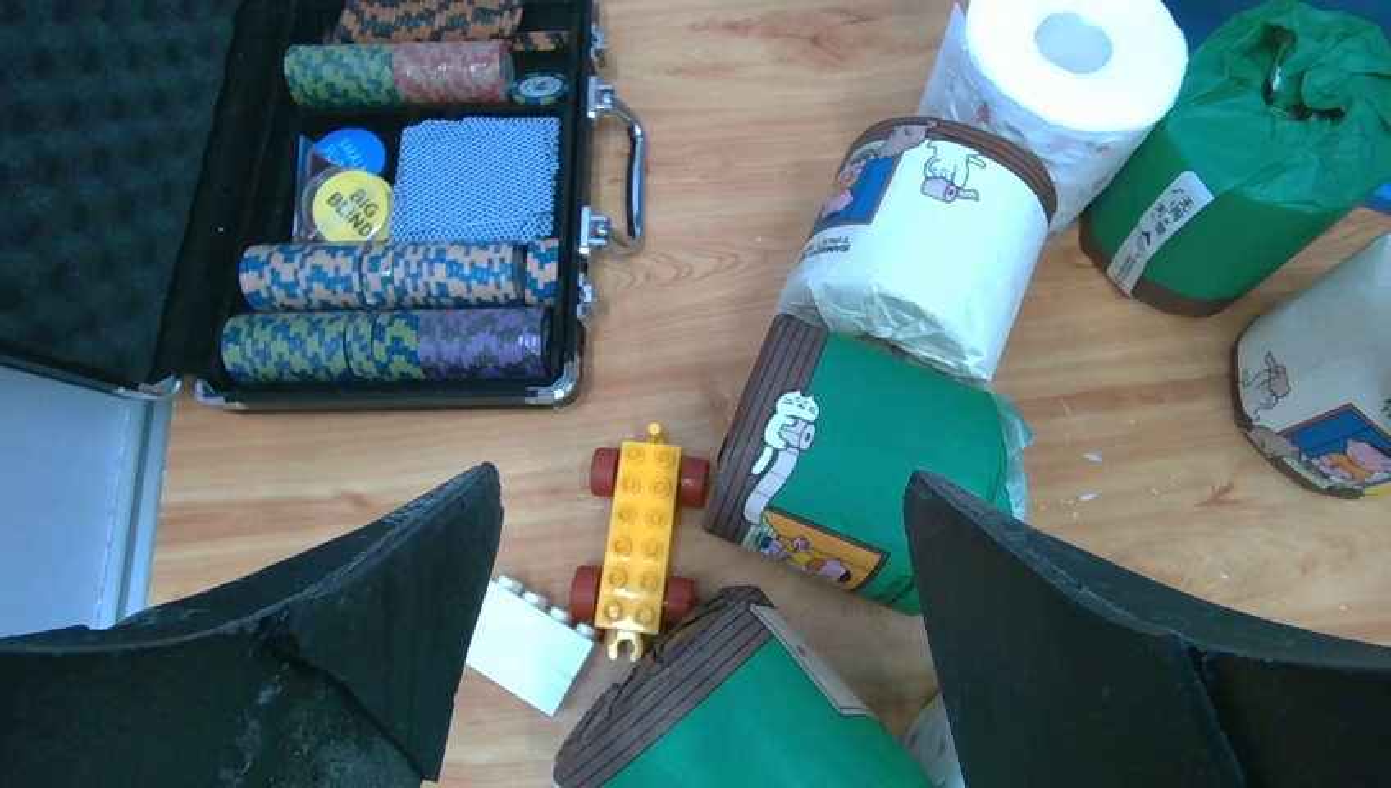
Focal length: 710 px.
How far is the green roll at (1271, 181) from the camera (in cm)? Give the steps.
Physical size ≈ 9.4 cm
Edge pixels: (1181, 90), (1322, 232)
Apparent size = √((1322 − 1181)² + (232 − 90)²) = 200 px
Distance from the camera = focal length × physical size ÷ apparent size = 710 × 9.4 ÷ 200 = 33.4 cm
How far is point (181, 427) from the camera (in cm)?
41.0
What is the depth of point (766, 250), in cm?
44.3
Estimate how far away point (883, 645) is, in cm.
36.8
